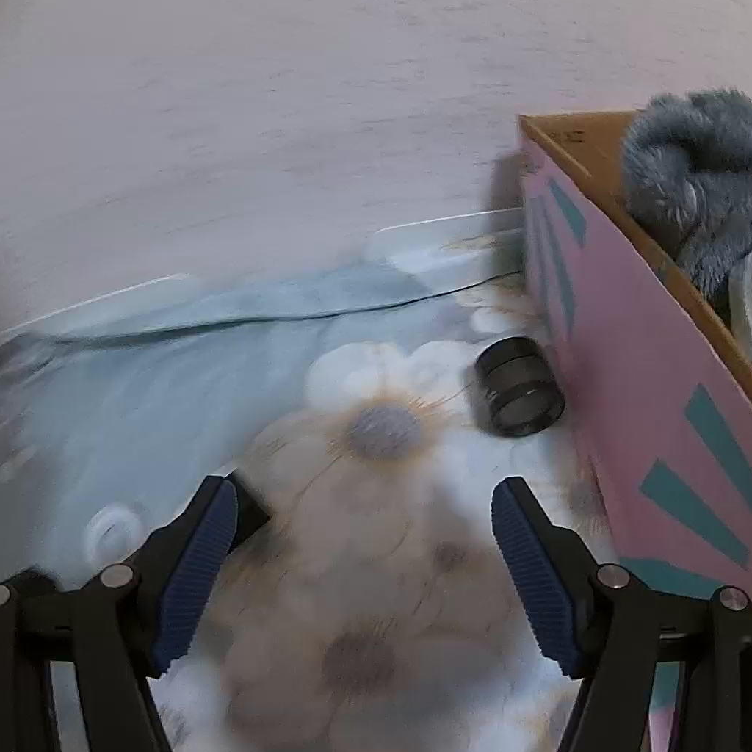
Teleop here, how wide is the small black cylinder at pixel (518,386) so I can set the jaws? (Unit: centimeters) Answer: Around 3.1 centimeters, I'd say.
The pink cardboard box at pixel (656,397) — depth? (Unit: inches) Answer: Approximately 4.9 inches.
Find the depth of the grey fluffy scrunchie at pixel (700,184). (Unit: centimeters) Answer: Approximately 10.1 centimeters.
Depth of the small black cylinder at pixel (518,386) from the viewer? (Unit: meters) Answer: Close to 0.179 meters.
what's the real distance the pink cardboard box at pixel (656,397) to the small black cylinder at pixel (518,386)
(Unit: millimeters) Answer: It comes to 63 millimeters.
